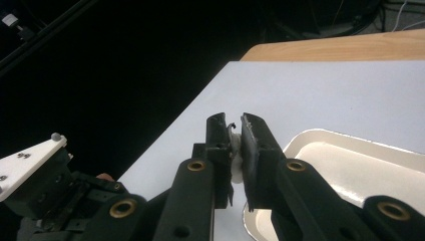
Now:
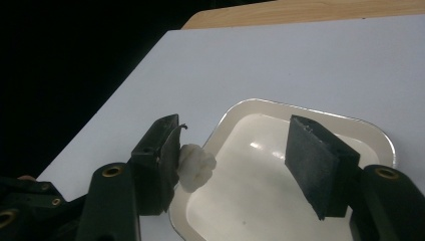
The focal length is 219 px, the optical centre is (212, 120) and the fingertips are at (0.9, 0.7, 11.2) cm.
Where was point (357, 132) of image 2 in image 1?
[423, 165]
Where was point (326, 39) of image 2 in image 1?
[389, 78]
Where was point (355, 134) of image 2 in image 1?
[421, 167]
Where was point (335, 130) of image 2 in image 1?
[400, 162]
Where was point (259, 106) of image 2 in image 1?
[323, 136]
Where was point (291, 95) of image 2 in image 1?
[354, 128]
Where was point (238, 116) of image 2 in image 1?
[302, 143]
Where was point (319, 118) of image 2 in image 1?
[383, 151]
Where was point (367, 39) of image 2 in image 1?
out of view
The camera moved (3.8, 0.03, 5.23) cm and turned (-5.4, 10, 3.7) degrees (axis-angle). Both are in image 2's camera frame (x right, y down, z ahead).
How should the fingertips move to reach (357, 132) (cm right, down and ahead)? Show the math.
Match in image 1: (423, 165)
Lens distortion: small
With the camera's turn undone = (423, 165) rotated by (5.4, -10, -3.7) degrees = (359, 129)
Shift in y = 129 - 132 = -3 px, too small to triangulate
Depth by eye ≈ 17.2 cm
Right of the camera = (x - centre x) · depth / focal length = (357 - 212) · 17.2 / 219 = 11.4 cm
Down from the camera = (y - centre y) · depth / focal length = (132 - 120) · 17.2 / 219 = 0.9 cm
Offset = (right, down, depth) - fingertips = (11.4, 0.9, 17.2) - (0.9, 0.7, 11.2) = (10.5, 0.2, 6.0) cm
Is that point where the fingertips would close? no
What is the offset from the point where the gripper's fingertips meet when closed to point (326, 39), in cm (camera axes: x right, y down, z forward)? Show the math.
Match in image 1: (389, 78)
Lens distortion: small
With the camera's turn undone = (389, 78) rotated by (5.4, -10, -3.7) degrees = (333, 53)
Shift in y = 53 - 39 = 14 px
Pixels from centre = 53 - 120 = -67 px
Depth = (focal length · move down - pixels from centre · move ahead) / shift = (219 · 0.03 - (-67) · 5.23) / 14 = (6.57 - (-350.41)) / 14 = 356.98 / 14 = 25.5 cm
Right of the camera = (x - centre x) · depth / focal length = (326 - 212) · 25.5 / 219 = 13.3 cm
Down from the camera = (y - centre y) · depth / focal length = (39 - 120) · 25.5 / 219 = -9.4 cm
Offset = (right, down, depth) - fingertips = (13.3, -9.4, 25.5) - (0.9, 0.7, 11.2) = (12.4, -10.1, 14.3) cm
Is that point where the fingertips would close? no
